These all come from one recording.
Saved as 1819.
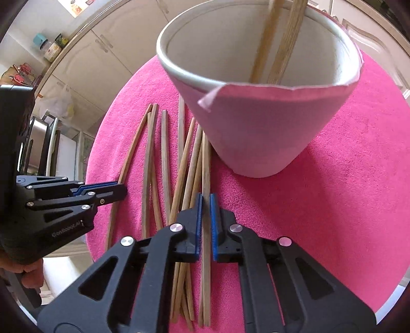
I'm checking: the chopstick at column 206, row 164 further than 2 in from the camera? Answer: yep
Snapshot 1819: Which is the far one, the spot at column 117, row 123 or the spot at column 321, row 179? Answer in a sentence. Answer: The spot at column 117, row 123 is deeper.
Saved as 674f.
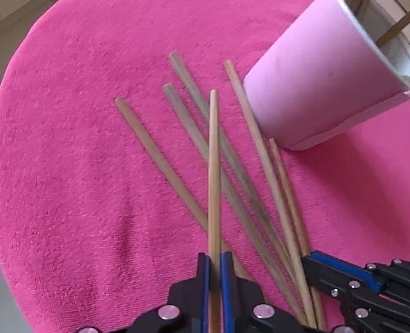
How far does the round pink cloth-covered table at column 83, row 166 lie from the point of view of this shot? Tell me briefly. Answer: About 5.4 in.
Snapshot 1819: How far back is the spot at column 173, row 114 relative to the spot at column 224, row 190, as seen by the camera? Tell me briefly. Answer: Estimated 1.4 in.
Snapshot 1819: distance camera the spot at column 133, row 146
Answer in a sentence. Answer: That's 6.6 in.
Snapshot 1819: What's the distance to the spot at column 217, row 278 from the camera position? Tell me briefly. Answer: Somewhere near 4.4 in.
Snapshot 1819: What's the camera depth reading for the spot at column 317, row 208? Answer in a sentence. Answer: The spot at column 317, row 208 sits about 4.2 in away.
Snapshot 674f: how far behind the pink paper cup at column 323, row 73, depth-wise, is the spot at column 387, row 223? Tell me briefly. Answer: Estimated 3.6 in.
